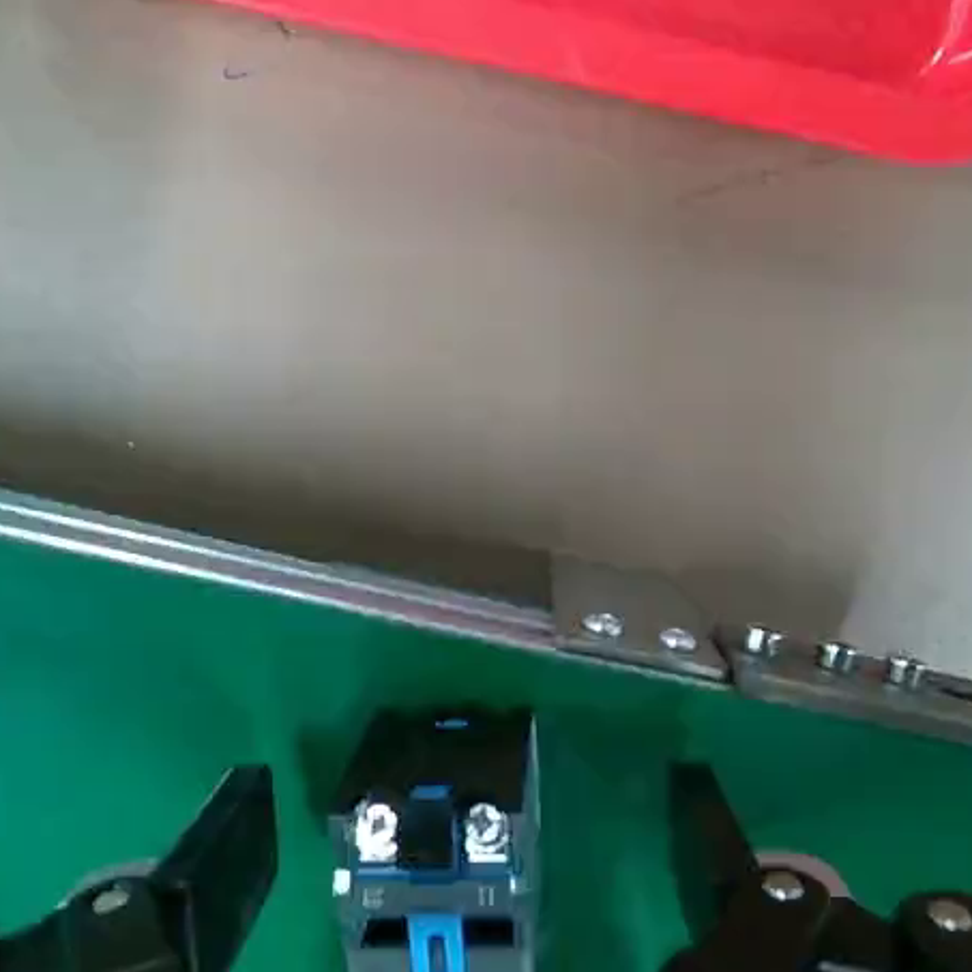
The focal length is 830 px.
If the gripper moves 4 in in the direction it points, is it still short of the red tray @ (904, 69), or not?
nope
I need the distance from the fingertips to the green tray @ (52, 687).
~3.3 in
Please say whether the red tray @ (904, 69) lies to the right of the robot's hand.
yep
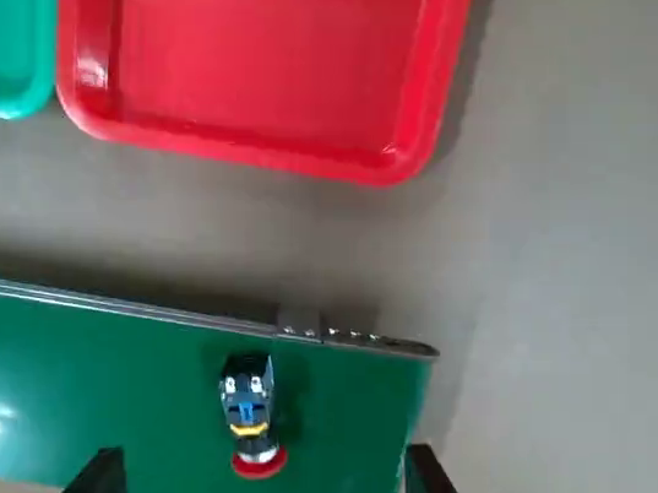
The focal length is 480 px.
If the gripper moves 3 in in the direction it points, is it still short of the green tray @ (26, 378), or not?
yep
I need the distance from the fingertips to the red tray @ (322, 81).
~10.8 in
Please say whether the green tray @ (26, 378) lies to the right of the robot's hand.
nope
